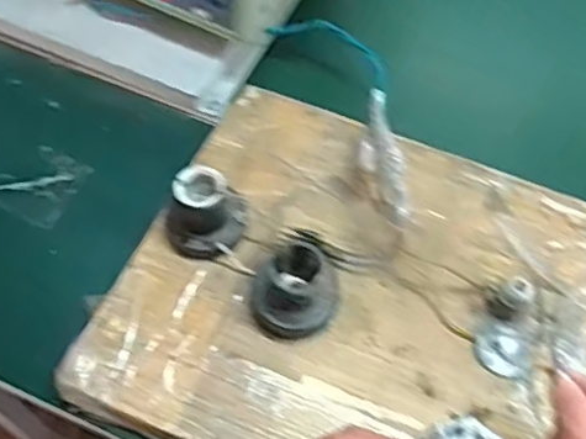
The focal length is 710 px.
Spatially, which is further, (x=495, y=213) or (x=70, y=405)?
(x=495, y=213)

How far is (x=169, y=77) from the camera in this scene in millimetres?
576

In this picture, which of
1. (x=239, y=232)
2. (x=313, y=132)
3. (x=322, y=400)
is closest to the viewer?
(x=322, y=400)

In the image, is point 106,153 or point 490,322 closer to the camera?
point 490,322

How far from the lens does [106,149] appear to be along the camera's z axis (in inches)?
22.19

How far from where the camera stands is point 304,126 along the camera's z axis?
555mm

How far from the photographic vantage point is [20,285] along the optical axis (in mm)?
502

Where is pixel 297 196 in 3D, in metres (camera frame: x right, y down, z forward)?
(0.004, -0.017, 0.529)

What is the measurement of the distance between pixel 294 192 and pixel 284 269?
74mm

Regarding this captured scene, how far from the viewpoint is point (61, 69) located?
607 mm

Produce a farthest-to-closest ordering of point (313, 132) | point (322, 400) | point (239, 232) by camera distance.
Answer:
point (313, 132), point (239, 232), point (322, 400)

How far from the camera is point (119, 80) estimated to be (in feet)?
1.946

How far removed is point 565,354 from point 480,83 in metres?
0.925

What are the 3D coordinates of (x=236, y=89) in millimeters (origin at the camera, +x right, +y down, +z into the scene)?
(-47, -109, 592)

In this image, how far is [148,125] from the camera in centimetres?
57.5

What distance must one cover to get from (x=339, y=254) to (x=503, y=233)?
125 mm

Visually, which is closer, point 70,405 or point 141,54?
point 70,405

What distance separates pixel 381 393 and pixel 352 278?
0.081 m

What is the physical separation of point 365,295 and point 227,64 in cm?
23.5

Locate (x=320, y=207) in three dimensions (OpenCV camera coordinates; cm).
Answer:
(2.0, -0.9, 52.9)

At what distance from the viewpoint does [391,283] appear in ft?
1.600

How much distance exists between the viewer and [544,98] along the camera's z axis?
1.273 meters

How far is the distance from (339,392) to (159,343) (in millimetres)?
123
